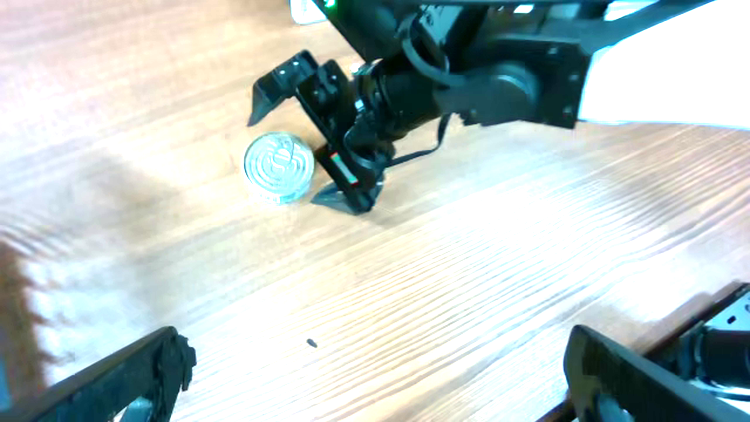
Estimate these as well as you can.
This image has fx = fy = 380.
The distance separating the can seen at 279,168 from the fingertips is 341 millimeters.
